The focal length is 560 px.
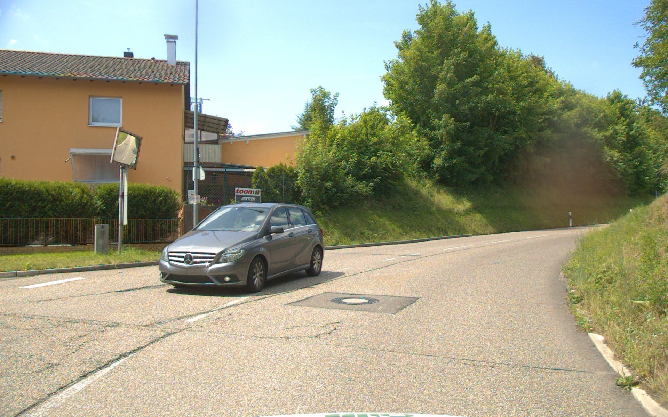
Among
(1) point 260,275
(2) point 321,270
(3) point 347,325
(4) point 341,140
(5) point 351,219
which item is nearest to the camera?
(3) point 347,325

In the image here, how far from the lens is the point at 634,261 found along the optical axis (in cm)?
756

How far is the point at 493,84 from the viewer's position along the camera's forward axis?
36038mm

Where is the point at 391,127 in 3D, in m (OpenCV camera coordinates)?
(2.99, -4.27, 32.26)

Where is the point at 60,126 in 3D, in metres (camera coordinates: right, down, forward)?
(-11.85, -3.20, 23.83)

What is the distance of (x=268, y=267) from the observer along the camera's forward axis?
33.9 ft

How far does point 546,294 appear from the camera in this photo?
9596 millimetres

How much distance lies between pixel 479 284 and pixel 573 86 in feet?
176

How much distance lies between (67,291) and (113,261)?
3754mm

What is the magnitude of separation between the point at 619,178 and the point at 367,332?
60.1 meters

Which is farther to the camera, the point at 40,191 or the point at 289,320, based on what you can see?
the point at 40,191

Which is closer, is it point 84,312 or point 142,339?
point 142,339

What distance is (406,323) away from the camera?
23.7 ft

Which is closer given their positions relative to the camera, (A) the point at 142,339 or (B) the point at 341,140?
(A) the point at 142,339

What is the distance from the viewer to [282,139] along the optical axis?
34338 mm

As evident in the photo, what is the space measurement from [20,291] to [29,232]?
692 centimetres

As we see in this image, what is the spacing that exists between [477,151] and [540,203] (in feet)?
33.1

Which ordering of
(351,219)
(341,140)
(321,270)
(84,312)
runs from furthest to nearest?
(341,140), (351,219), (321,270), (84,312)

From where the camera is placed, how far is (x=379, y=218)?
87.3ft

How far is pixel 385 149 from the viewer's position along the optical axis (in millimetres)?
29238

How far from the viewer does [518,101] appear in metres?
41.3

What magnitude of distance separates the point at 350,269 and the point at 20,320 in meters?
7.87

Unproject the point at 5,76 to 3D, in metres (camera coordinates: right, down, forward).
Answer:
(-13.55, -4.97, 22.78)
